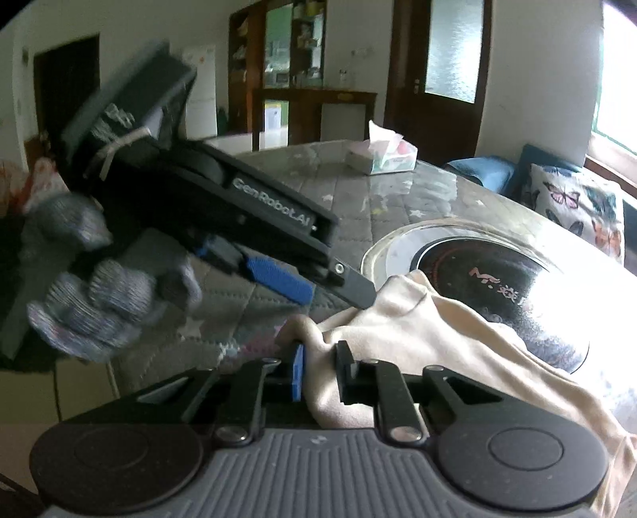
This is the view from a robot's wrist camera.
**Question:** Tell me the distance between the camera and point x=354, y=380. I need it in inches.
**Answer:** 3.7

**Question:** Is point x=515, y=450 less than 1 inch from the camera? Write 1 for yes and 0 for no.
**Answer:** 0

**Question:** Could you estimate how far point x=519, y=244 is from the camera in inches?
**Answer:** 14.5

